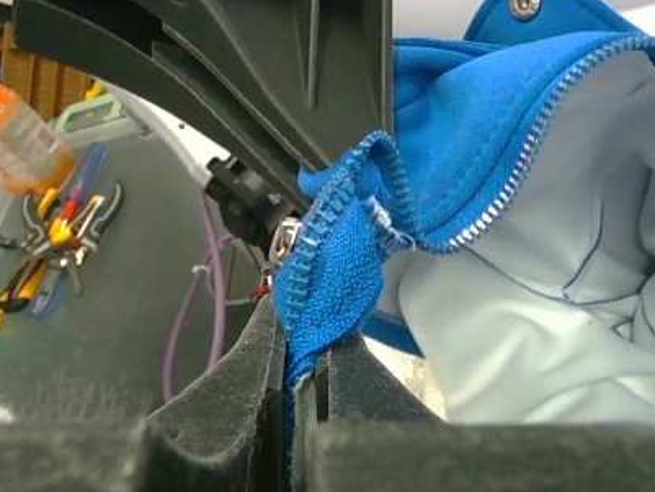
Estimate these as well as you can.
**Compute the depth of pixel <332, 156> in camera coordinates. Tell me briefly.**
Pixel <332, 156> sits about 16.6 cm away.

**For this image, determine the depth of pixel <17, 28>. Tell me briefly.**
18.4 cm or so.

**how far is it pixel <17, 28> to pixel <182, 277>
Tell me briefly.**
Estimated: 49.5 cm.

**Who's farther from the camera here, pixel <258, 378> or pixel <157, 291>? Tell me briefly.**
That would be pixel <157, 291>.

**Need to know if pixel <214, 332> is further from the camera than pixel <562, 239>. Answer yes or no.**
Yes.

